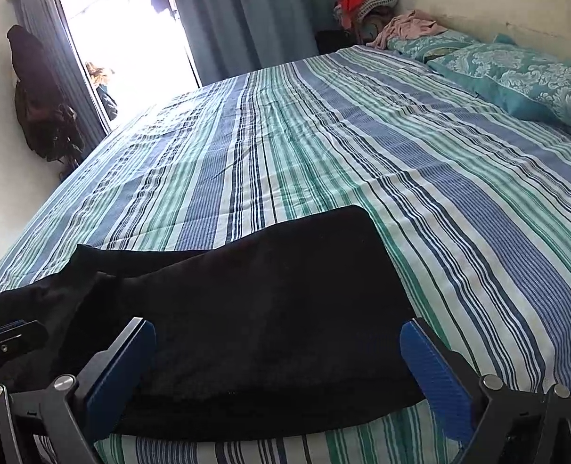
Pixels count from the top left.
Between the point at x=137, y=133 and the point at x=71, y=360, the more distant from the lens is the point at x=137, y=133.
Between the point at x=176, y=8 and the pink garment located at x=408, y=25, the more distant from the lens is the point at x=176, y=8.
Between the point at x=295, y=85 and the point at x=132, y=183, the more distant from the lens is the point at x=295, y=85.
